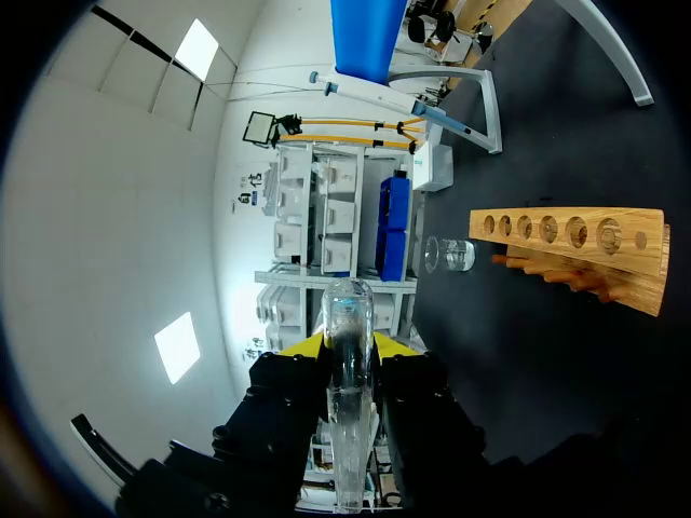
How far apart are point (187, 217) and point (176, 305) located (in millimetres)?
902

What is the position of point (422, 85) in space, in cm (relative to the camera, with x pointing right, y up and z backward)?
(85.9, 197.5, -207.3)

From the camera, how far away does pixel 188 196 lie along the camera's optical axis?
6.062 ft

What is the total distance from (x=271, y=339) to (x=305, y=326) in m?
0.40

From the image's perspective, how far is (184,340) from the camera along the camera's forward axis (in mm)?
1767

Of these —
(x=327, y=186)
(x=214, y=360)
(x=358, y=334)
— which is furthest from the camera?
(x=214, y=360)

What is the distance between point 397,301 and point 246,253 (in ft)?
5.64

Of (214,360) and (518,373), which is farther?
(214,360)

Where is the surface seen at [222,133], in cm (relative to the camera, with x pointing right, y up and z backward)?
(-154.4, 144.5, -217.7)

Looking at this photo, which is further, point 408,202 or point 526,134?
point 408,202

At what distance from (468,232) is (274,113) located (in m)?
2.56

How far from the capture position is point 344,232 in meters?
1.78

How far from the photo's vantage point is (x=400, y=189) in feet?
5.61

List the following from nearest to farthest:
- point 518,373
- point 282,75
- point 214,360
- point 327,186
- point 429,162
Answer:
point 518,373 < point 429,162 < point 327,186 < point 282,75 < point 214,360

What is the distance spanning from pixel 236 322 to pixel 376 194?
229.3cm

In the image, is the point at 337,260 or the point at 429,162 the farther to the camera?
the point at 337,260

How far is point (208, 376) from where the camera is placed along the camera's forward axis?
218.3 centimetres

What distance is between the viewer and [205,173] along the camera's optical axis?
2077 millimetres

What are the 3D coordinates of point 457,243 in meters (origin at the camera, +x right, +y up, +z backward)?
(0.198, 0.017, -0.389)

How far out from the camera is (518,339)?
23.2 cm

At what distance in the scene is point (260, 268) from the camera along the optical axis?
244.4 centimetres

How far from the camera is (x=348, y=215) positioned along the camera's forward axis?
1.76 m

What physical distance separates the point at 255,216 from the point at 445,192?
2.24m
